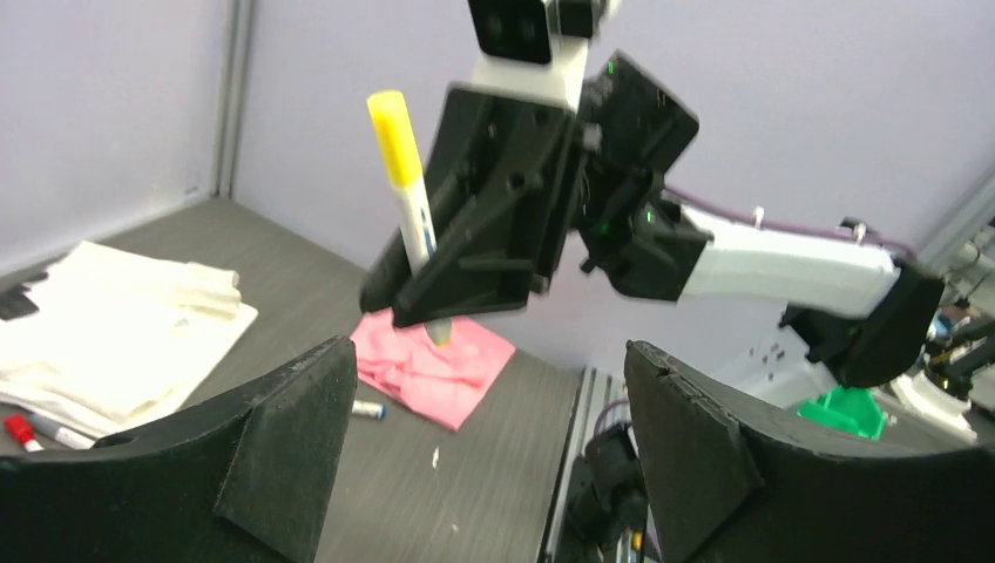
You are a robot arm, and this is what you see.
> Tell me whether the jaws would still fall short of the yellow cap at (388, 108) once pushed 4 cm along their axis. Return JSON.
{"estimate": true}
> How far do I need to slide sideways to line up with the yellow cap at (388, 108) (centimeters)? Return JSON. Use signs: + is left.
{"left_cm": 3.3}
